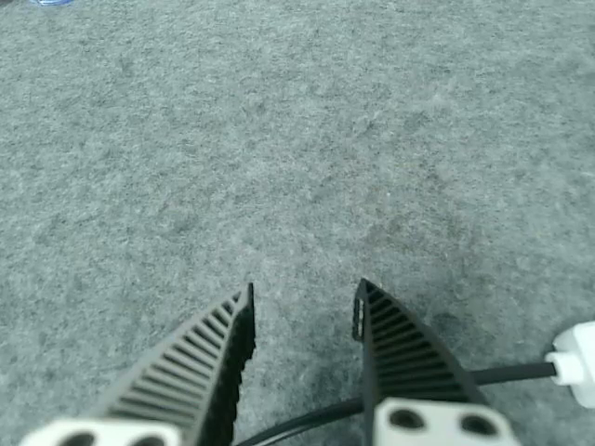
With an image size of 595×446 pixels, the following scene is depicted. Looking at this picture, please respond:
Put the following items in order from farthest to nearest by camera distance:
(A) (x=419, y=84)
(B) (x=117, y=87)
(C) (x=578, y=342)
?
(B) (x=117, y=87) → (A) (x=419, y=84) → (C) (x=578, y=342)

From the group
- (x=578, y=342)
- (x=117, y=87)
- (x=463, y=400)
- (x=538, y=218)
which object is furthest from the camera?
(x=117, y=87)

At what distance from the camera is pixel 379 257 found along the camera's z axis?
0.200 metres

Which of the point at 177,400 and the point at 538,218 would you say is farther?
the point at 538,218

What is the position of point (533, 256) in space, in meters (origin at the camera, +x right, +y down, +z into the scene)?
(0.109, 0.015, 0.194)

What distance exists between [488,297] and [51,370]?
0.195 metres

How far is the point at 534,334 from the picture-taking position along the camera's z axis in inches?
6.90

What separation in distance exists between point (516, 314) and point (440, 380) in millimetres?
118

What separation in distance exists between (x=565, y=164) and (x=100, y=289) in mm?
244

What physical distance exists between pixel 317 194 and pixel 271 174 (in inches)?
1.17

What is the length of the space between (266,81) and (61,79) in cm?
14.5

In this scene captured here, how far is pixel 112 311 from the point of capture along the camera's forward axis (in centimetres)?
19.7

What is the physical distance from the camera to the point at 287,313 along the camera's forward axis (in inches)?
7.47

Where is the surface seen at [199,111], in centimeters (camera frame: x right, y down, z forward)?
(-6.1, -7.0, 26.4)

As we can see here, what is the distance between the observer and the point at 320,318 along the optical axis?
18.7cm

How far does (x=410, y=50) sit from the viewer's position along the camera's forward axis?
0.281 metres

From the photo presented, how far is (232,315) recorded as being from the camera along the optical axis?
0.109 m

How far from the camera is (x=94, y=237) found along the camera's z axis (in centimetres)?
21.9

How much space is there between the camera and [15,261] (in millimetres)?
215

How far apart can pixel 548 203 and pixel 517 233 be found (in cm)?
2.6

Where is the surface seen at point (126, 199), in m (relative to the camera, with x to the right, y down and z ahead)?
(-0.093, -0.014, 0.231)

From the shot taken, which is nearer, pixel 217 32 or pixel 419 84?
pixel 419 84

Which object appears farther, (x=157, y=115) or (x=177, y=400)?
(x=157, y=115)
